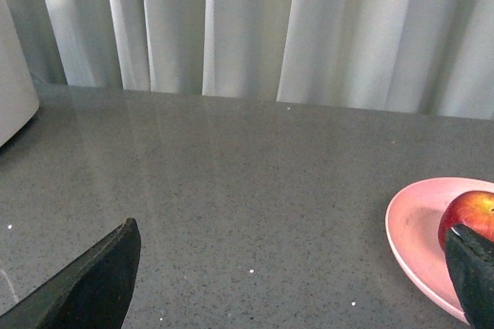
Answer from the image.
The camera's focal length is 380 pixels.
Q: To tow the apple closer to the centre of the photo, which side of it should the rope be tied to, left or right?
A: left
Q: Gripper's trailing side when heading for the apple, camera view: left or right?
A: left
